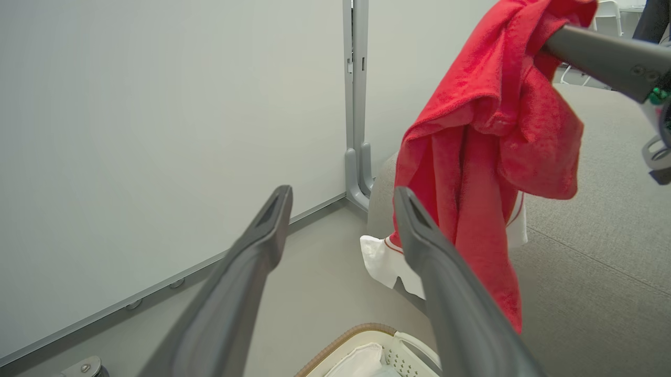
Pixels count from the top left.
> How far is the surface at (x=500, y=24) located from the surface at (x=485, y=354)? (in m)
Roughly 0.157 m.
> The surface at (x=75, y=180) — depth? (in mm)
Roughly 419 mm.
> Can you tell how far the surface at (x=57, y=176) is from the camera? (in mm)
Roughly 401 mm.
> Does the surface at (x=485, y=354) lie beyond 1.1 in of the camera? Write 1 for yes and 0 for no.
1
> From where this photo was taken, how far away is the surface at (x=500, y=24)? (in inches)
Roughly 5.3 in.
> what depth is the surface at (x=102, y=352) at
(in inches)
Roughly 20.6 in.
